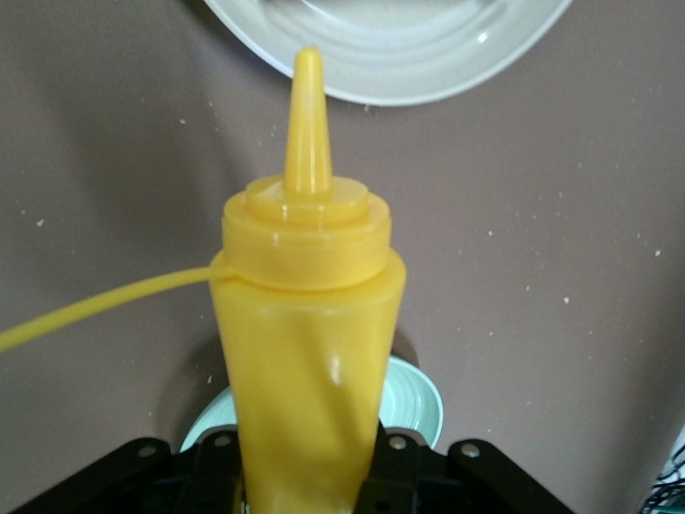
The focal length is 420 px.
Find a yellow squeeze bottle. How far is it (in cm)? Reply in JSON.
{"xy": [307, 302], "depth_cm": 8.2}
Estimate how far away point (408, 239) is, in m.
0.265
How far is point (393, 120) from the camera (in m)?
0.223
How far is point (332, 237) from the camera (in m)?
0.081
